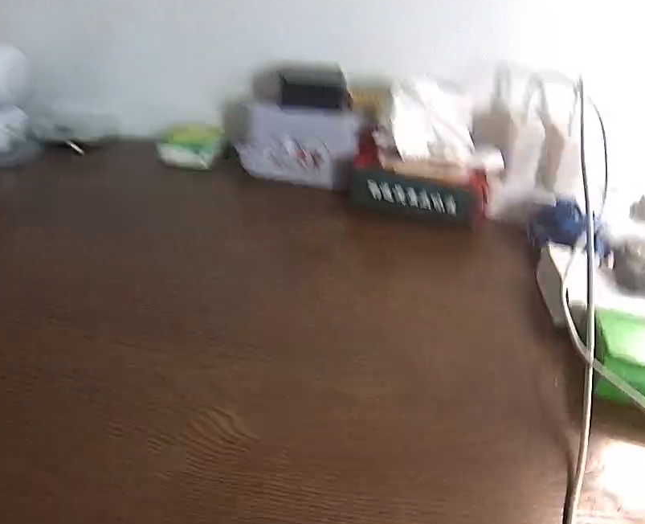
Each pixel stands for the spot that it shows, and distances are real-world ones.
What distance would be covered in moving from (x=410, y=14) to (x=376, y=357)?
0.340 m

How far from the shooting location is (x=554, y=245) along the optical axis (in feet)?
1.403

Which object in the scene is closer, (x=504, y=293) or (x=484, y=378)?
(x=484, y=378)

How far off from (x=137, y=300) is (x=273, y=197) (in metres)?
0.183

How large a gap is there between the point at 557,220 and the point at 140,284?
1.009 feet

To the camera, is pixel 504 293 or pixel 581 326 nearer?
pixel 581 326

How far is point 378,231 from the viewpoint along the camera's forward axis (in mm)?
462

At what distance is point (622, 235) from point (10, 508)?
0.450 metres

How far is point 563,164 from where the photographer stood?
0.472 m

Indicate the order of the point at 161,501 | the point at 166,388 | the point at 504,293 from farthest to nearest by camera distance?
1. the point at 504,293
2. the point at 166,388
3. the point at 161,501

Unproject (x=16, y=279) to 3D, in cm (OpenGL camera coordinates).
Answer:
(-20.7, -0.5, -37.2)

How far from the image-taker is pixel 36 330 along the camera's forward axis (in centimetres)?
32.3

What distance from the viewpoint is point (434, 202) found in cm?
47.3

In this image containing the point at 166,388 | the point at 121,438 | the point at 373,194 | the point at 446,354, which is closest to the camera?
the point at 121,438

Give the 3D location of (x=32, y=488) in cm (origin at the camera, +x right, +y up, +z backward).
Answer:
(-12.7, -9.6, -22.5)

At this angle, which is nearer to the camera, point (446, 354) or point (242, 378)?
point (242, 378)

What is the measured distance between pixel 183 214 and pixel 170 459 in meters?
0.256

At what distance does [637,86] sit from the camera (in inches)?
18.70

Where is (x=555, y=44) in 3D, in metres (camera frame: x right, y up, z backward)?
(0.211, 0.203, -0.485)

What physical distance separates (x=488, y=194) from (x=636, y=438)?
0.248 m

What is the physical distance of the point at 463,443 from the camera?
27.6 centimetres

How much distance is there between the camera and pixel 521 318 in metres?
0.378

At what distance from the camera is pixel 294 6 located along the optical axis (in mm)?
533
